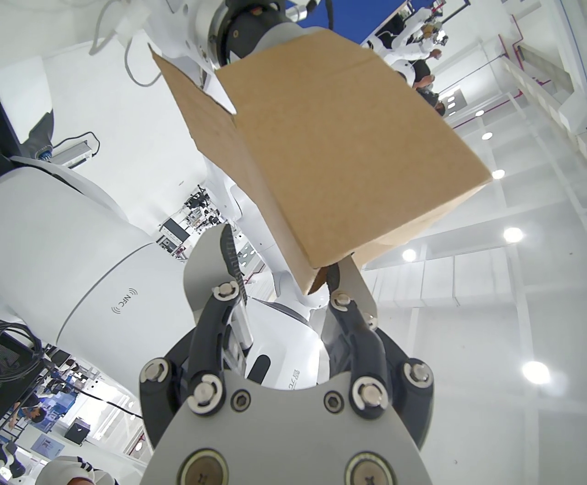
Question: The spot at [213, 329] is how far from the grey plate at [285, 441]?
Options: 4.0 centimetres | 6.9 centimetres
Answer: 4.0 centimetres

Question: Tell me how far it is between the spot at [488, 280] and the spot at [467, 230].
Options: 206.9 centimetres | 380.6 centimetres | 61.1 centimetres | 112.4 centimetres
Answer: 112.4 centimetres

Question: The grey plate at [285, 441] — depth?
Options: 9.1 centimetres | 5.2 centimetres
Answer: 5.2 centimetres

